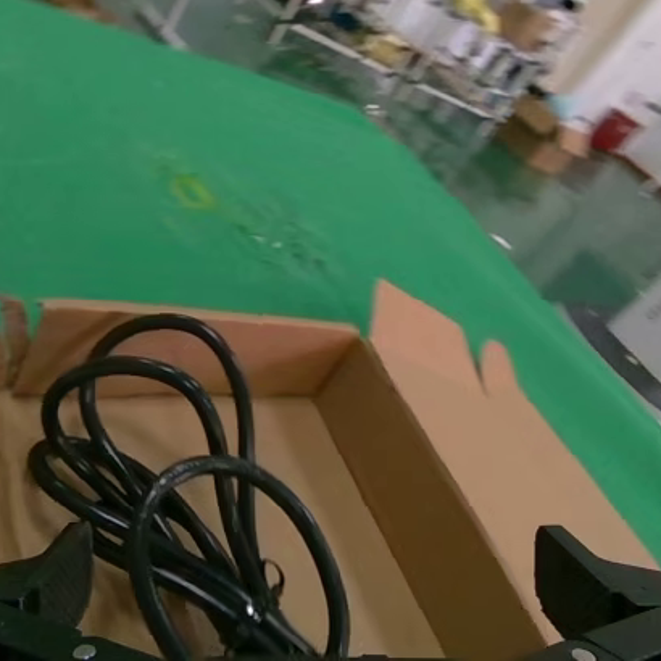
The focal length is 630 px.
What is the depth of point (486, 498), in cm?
30.8
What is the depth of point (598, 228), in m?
4.500
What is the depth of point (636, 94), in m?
6.160
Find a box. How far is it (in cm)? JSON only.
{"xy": [532, 133], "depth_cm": 513.3}
